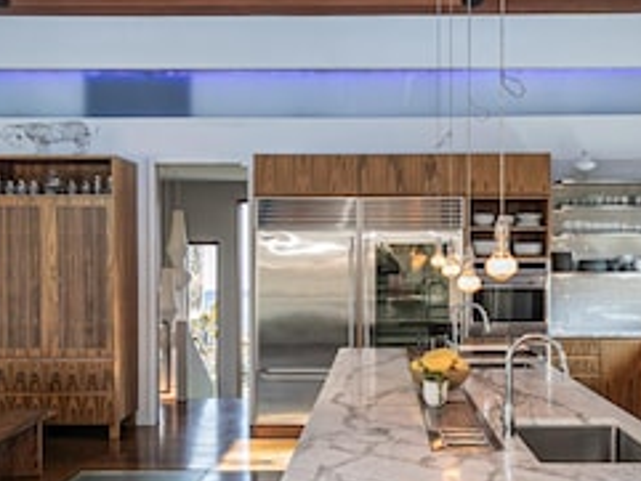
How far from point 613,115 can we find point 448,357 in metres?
5.29

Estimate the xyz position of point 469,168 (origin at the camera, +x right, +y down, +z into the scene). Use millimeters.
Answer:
(1236, -585, 7524)

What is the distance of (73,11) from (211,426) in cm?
387

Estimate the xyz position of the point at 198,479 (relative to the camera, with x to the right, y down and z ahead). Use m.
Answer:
(-0.82, 1.63, 6.26)

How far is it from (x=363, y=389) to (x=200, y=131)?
4725 mm

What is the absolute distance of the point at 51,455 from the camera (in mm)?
7242

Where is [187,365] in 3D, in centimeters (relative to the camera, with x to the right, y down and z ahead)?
(-146, 141, 1037)

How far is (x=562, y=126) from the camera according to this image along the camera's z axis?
8.15m

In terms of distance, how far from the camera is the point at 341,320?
25.4 feet

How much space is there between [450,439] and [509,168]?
16.4 ft

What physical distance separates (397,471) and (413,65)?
6.13m

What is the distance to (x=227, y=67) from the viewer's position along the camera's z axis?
8411 millimetres

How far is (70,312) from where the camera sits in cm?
788

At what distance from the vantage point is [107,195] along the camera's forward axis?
789cm

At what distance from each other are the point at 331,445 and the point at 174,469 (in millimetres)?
3920

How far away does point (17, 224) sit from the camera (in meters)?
7.92

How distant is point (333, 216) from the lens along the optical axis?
7.75 m

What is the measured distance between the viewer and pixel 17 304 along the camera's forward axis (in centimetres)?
791
